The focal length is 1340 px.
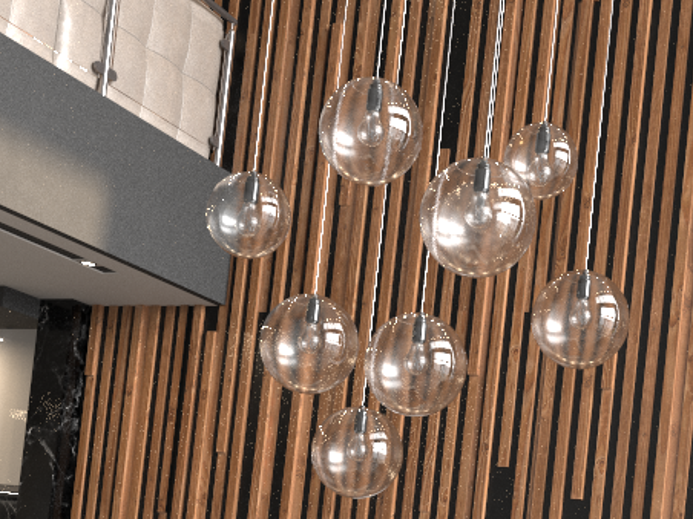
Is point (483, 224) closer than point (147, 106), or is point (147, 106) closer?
point (483, 224)

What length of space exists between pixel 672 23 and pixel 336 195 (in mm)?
1619

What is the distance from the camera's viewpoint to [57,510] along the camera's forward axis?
647 cm

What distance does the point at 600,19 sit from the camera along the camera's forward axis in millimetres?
5857

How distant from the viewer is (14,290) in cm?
661

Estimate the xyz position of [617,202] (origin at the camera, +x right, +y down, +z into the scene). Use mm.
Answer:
(1108, -228, 5621)

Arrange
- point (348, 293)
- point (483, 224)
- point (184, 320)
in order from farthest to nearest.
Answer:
point (184, 320), point (348, 293), point (483, 224)

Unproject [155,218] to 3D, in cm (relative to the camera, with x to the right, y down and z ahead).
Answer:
(-81, -16, 597)

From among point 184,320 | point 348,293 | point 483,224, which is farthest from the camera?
point 184,320

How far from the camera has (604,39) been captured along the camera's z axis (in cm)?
582

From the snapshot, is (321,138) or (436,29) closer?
(321,138)

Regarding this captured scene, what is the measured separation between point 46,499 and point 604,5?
3370mm

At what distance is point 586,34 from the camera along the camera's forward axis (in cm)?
587

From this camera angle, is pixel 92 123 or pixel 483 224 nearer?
pixel 483 224

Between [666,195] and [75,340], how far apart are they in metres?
2.91

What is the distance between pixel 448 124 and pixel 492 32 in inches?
16.7

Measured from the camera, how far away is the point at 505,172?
2731mm

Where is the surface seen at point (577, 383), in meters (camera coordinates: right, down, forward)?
(0.94, 0.50, 5.48)

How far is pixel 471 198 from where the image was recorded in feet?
8.81

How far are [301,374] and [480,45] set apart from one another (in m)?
3.24

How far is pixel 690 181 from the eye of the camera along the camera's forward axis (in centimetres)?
546

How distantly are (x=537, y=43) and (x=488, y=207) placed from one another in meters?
3.46

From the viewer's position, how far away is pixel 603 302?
3.20 meters
